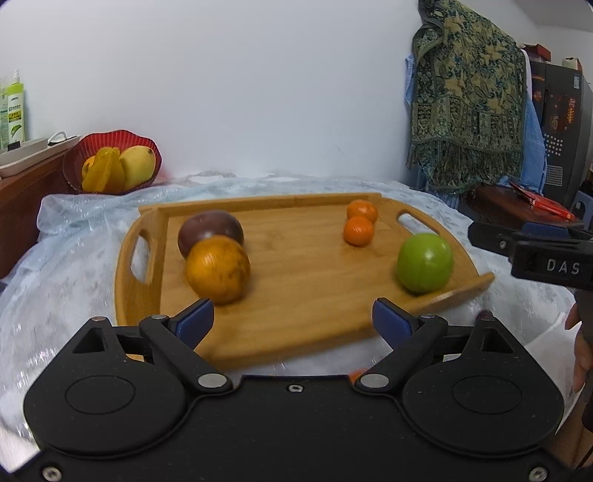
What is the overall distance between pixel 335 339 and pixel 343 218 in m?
0.232

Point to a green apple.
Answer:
(424,262)

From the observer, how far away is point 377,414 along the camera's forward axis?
4.8 centimetres

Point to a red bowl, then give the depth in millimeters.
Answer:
(111, 163), 387 millimeters

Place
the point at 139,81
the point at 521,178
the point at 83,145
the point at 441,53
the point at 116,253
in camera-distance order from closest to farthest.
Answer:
the point at 116,253 → the point at 83,145 → the point at 139,81 → the point at 441,53 → the point at 521,178

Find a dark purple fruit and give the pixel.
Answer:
(210, 232)

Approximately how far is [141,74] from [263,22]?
328 mm

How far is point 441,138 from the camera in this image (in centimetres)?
65.6

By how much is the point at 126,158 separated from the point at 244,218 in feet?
0.922

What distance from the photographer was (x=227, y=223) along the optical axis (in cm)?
26.1

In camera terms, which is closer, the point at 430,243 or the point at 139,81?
the point at 430,243

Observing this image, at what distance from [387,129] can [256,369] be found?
2.582 feet

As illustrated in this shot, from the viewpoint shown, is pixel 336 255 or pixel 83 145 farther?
pixel 83 145

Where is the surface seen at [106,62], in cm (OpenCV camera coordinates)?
(-46.7, -42.4, 46.2)

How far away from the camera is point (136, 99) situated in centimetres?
53.9

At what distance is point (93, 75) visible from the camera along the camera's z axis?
18.31 inches

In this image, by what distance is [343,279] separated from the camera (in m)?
0.271

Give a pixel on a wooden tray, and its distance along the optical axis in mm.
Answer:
(315,289), 253 mm

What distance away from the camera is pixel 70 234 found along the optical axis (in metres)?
0.298

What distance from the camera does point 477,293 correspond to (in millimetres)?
256

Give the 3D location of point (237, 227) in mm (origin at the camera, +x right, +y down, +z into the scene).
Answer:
(-58, -6, 270)
